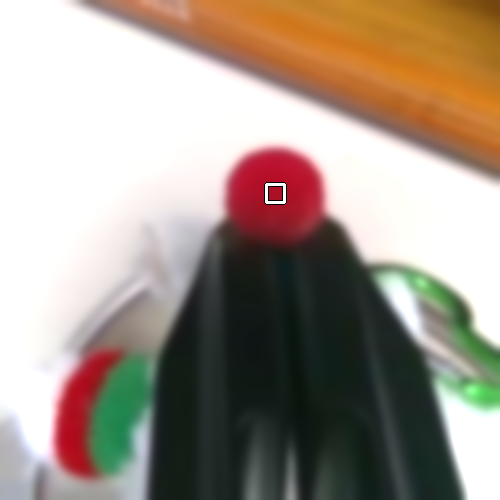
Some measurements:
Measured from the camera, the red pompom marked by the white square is 9 centimeters away.
